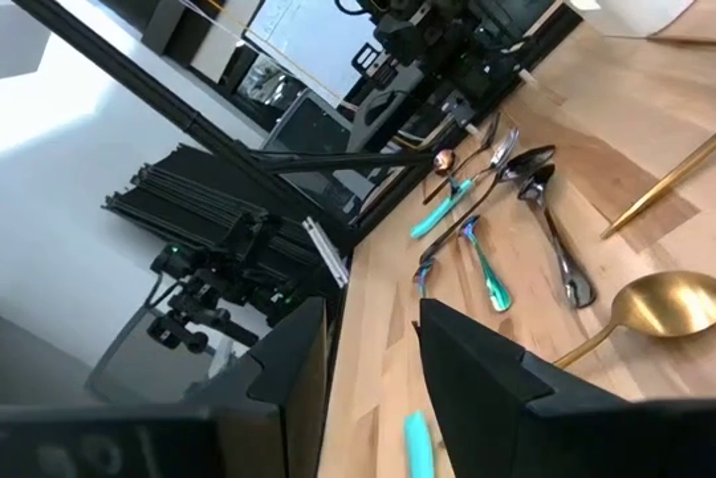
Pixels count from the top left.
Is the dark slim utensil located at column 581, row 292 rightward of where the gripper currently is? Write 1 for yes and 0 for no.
1
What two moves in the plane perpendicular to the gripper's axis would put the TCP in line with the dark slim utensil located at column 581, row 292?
right: 16.4cm, down: 8.9cm
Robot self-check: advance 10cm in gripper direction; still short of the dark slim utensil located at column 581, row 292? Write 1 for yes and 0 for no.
1
